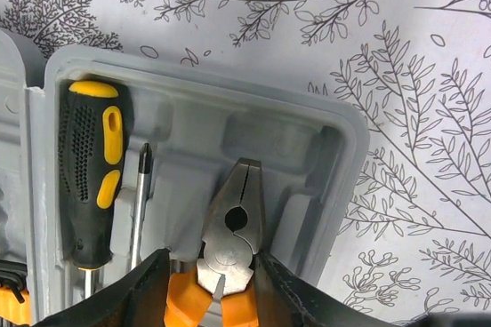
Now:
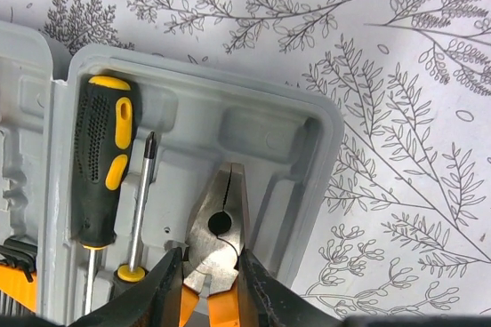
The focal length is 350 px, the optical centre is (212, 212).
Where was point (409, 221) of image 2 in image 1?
[453, 248]
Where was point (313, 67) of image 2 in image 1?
[345, 63]
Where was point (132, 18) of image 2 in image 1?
[114, 0]
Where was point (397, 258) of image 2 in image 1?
[435, 288]
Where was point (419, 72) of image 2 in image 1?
[483, 70]
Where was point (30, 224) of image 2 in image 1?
[13, 240]
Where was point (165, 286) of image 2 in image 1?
on the gripper
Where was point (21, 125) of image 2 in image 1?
out of view
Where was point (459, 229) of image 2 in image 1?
out of view
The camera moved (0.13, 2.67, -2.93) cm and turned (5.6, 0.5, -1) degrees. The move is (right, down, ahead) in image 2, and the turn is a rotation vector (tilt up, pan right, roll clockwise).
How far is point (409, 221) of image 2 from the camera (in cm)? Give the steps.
Match in image 1: (453, 248)
Lens distortion: small
With the camera's turn undone = (453, 248) rotated by (-5.6, -0.5, 1) degrees = (451, 287)
Parallax in y = 287 - 221 = 66 px
Pixels from centre = 287 - 212 = 75 px
Depth = (focal length * move down - pixels from centre * move ahead) / parallax = (350 * 2.67 - 75 * (-2.93)) / 66 = (934.5 - (-219.75)) / 66 = 1154.25 / 66 = 17.5 cm
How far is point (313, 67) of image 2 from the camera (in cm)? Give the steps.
Match in image 1: (345, 63)
Lens distortion: small
With the camera's turn undone = (345, 63) rotated by (-5.6, -0.5, 1) degrees = (339, 105)
Parallax in y = 105 - 67 = 38 px
Pixels from centre = 105 - 212 = -107 px
Depth = (focal length * move down - pixels from centre * move ahead) / parallax = (350 * 2.67 - (-107) * (-2.93)) / 38 = (934.5 - 313.51) / 38 = 620.99 / 38 = 16.3 cm
